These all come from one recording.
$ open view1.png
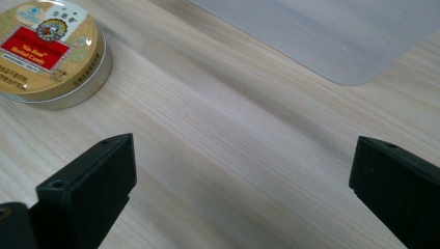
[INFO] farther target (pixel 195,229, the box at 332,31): The box at 332,31
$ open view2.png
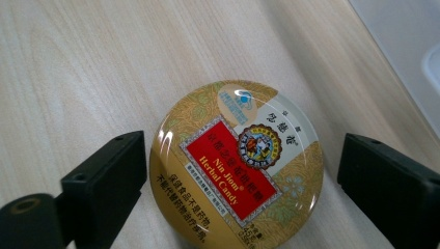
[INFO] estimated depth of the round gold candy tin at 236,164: 3.5 inches
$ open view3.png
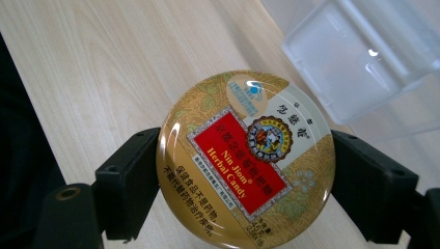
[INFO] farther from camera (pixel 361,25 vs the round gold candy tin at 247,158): Pixel 361,25
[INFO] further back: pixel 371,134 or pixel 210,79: Pixel 371,134
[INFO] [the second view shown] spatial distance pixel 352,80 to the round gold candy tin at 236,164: 3.2 inches
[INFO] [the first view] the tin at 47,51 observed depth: 5.2 inches
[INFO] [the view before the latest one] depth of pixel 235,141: 3.6 inches
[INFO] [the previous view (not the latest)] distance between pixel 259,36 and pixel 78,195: 4.3 inches
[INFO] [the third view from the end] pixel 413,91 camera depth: 6.2 inches
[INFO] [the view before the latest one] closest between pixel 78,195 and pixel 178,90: Pixel 78,195
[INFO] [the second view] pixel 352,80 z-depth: 4.7 inches
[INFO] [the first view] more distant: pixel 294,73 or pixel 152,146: Pixel 294,73
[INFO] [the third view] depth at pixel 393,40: 4.2 inches
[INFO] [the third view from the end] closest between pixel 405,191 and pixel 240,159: Pixel 405,191
